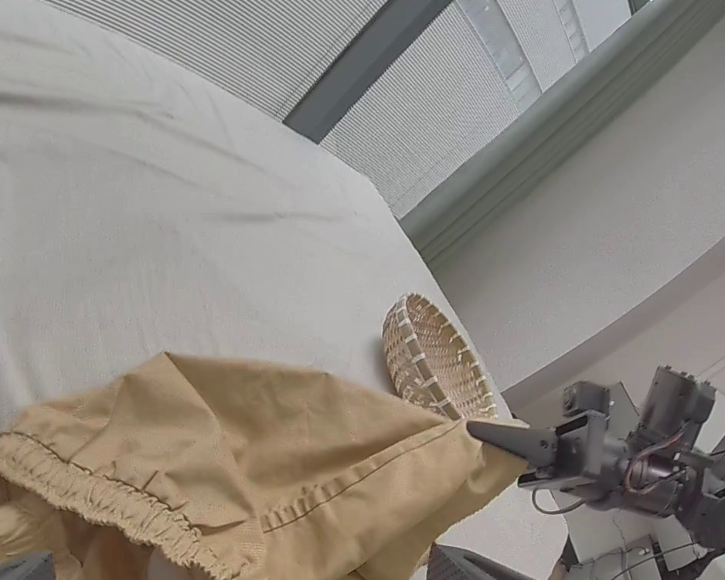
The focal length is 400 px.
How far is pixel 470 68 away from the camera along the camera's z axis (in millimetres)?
1528

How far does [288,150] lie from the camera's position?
1078mm

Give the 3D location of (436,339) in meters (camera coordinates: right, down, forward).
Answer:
(0.147, 0.094, 0.810)

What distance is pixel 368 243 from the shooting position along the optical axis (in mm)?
1030

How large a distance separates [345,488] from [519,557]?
1.923ft

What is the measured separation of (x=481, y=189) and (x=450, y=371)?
1.282 meters

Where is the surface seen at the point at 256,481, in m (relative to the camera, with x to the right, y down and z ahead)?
(-0.081, 0.158, 0.298)

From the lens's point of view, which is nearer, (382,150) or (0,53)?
(0,53)

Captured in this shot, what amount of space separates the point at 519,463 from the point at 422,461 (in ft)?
0.284

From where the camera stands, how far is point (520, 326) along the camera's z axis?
197.3 centimetres

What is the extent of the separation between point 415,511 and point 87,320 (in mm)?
296

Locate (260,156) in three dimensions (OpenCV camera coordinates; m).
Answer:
(-0.211, -0.299, 0.858)

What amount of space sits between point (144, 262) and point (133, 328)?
0.090m

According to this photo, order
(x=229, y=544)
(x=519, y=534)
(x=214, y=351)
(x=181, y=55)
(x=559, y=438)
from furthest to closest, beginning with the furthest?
(x=181, y=55) > (x=519, y=534) > (x=214, y=351) > (x=559, y=438) > (x=229, y=544)

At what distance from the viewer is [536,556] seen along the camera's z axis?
0.713m

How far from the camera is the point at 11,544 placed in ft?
0.370

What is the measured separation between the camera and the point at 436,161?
5.976 ft

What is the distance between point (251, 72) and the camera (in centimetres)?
123.3

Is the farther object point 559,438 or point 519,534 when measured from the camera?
point 519,534

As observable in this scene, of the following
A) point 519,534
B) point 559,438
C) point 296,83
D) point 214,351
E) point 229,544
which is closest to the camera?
point 229,544

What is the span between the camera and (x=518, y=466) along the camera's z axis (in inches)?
12.16

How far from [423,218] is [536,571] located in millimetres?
1471

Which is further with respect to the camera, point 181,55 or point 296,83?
point 296,83
